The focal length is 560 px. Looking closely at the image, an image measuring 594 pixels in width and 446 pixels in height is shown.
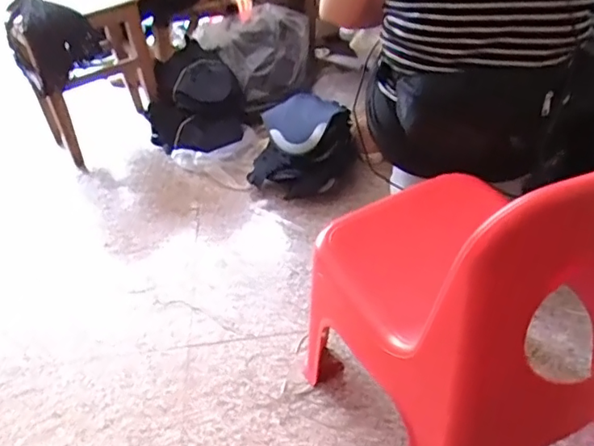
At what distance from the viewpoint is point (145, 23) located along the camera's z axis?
2.030 metres

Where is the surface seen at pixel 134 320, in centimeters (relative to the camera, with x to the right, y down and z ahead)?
(-33.9, 20.3, 117.1)

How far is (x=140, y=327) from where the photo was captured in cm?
115.2

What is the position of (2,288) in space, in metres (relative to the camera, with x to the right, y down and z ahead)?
(-0.687, 0.153, 1.308)

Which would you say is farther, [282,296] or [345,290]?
[282,296]

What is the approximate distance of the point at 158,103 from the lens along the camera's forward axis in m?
1.753

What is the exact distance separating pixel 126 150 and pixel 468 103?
1506mm

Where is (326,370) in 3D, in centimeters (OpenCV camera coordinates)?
(5.6, 28.0, 106.7)

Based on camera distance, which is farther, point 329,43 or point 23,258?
point 329,43

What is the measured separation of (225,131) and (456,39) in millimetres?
966

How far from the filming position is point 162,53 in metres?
2.141

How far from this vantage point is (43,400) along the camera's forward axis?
1.045 meters

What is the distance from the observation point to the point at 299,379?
3.366 ft

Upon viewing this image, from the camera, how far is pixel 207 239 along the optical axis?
1.370 m

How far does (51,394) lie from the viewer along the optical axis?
41.47 inches

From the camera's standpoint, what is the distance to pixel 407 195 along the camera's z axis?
2.925ft

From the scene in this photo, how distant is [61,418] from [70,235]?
0.568 metres

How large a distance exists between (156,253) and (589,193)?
1.051m

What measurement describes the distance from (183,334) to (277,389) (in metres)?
0.241

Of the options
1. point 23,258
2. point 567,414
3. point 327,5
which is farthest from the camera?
point 23,258

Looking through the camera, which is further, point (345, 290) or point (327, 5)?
point (327, 5)

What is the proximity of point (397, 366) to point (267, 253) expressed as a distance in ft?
2.210

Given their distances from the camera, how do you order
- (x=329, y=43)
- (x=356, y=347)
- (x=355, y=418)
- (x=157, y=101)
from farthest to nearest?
(x=329, y=43) → (x=157, y=101) → (x=355, y=418) → (x=356, y=347)
